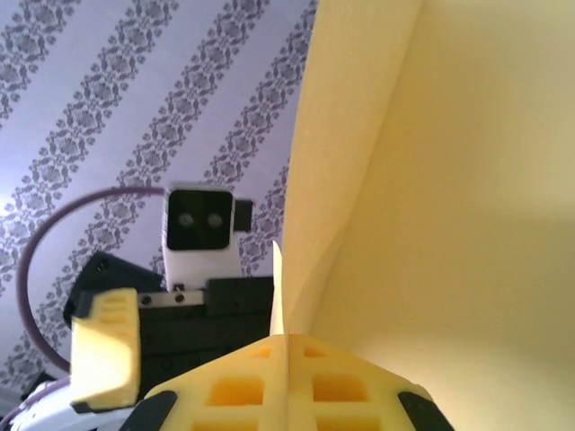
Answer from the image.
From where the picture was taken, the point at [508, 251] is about 12.6 cm away.
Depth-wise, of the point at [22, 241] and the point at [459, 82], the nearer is the point at [459, 82].
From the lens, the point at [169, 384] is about 6.6 cm away.
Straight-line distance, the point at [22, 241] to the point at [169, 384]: 75.4 cm.
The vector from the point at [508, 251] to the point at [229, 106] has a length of 67.0 cm.
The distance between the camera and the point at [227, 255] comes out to 21.8 cm.
